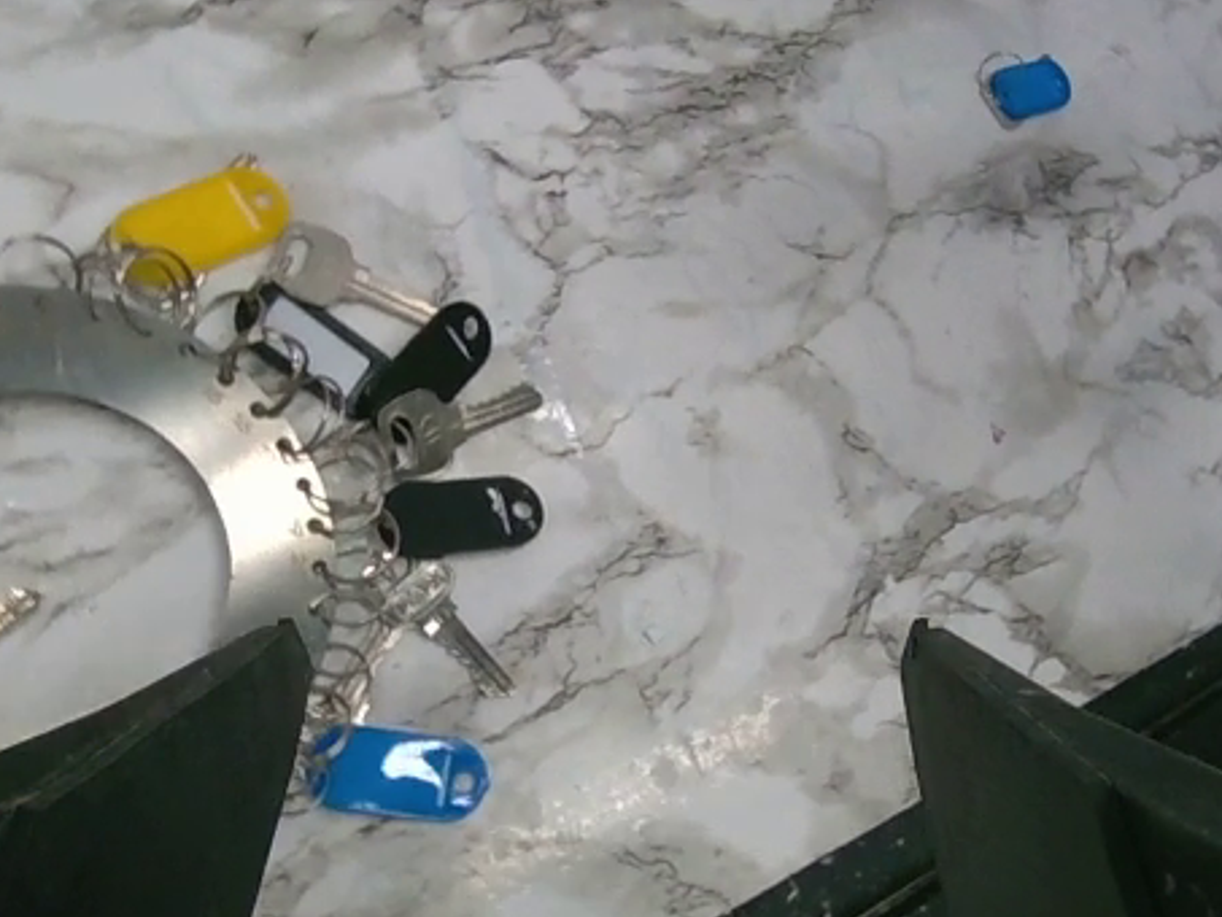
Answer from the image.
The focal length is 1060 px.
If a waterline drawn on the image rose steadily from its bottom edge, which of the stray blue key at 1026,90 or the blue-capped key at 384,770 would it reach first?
the blue-capped key
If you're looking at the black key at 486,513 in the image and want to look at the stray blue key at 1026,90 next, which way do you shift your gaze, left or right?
right
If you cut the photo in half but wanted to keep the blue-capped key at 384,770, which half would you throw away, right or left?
right
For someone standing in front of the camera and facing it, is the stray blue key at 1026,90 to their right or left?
left
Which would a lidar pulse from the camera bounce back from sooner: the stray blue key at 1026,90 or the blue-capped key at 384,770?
the blue-capped key
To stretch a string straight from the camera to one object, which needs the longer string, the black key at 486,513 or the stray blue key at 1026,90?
the stray blue key
